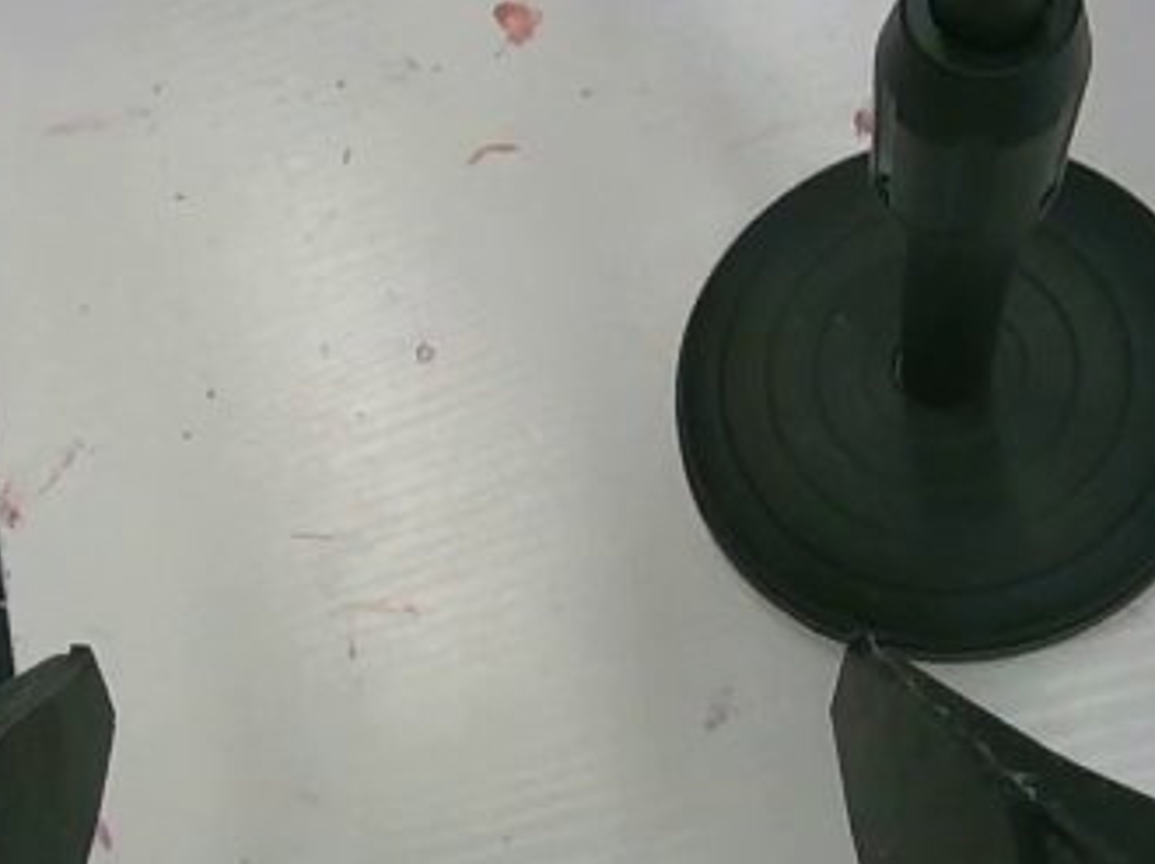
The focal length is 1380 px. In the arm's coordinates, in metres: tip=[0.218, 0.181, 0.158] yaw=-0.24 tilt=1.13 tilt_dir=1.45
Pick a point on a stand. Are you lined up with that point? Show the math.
Stand: pixel (953, 362)
Spot straight below the gripper: (664, 769)
Offset right in the image ~ 0.062 m
Offset up in the image ~ 0.069 m
Image right, in the arm's axes = (cos(yaw), sin(yaw)) = (cos(-0.24), sin(-0.24)) = (0.971, -0.238)
Image up, in the arm's axes = (-sin(yaw), cos(yaw)) = (0.238, 0.971)
Move = offset right * image right + offset up * image up = 0.062 * (0.971, -0.238) + 0.069 * (0.238, 0.971) = (0.077, 0.052) m
Target = tip + move = (0.218, 0.181) + (0.077, 0.052) = (0.295, 0.233) m
Distance to move = sqrt(0.077**2 + 0.052**2) = 0.093 m
Lined up (within 0.02 m)? 0.093 >= 0.02, so no
